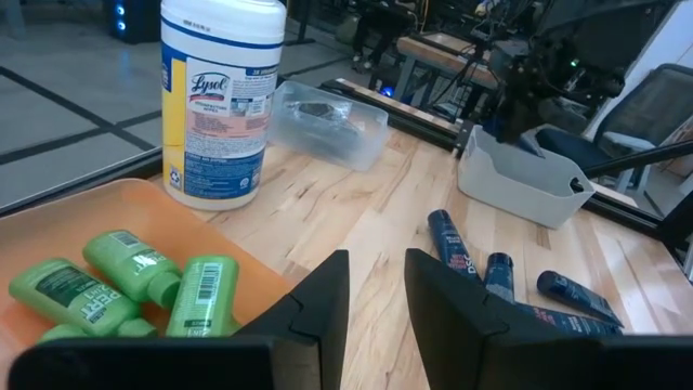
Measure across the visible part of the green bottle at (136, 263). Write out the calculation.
Physical span ≈ 3.6 cm
Endpoints: (120, 288), (148, 246)
Span in the image = √((148 - 120)² + (288 - 246)²) = 50 px
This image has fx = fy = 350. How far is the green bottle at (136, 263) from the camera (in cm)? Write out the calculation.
Depth = focal length · physical span / span in the image = 350 · 3.6 / 50 = 25.2 cm
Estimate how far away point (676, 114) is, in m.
1.953
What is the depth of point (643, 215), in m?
0.675
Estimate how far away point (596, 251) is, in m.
0.550
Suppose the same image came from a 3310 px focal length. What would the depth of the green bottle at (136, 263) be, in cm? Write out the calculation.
Depth = focal length · physical span / span in the image = 3310 · 3.6 / 50 = 238.3 cm
